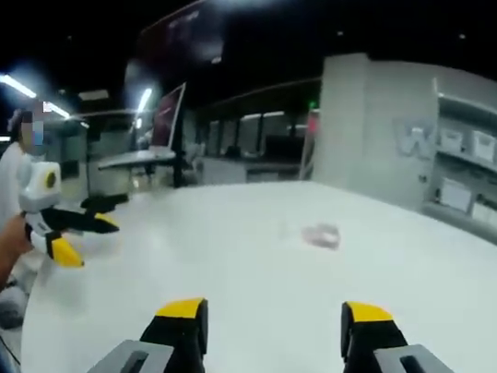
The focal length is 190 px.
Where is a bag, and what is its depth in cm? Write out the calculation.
Location: (321, 234)
Opposite edges: (300, 230), (340, 238)
Span in the image = sqrt((340 - 300)^2 + (238 - 230)^2) = 41 px
Actual span ≈ 9.4 cm
Depth = focal length * actual span / span in the image = 190 * 9.4 / 41 = 43.6 cm
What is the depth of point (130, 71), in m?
0.540
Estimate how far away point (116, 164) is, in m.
0.455
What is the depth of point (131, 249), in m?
0.282
